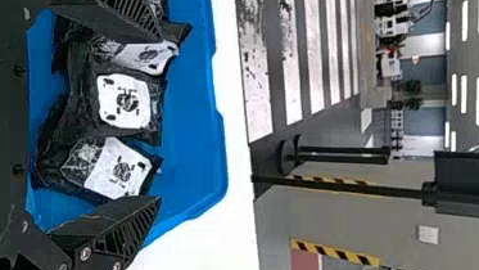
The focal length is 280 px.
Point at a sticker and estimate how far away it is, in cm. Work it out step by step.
Position in the image: (122, 91)
Edges: (122, 74), (126, 127)
Size in pixels = √((126 − 122)² + (127 − 74)²) = 53 px
True size ≈ 5.5 cm
Depth = focal length × true size / size in pixels = 280 × 5.5 / 53 = 29.1 cm
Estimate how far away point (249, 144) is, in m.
2.061
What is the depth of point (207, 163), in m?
0.389
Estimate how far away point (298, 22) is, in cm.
296.5
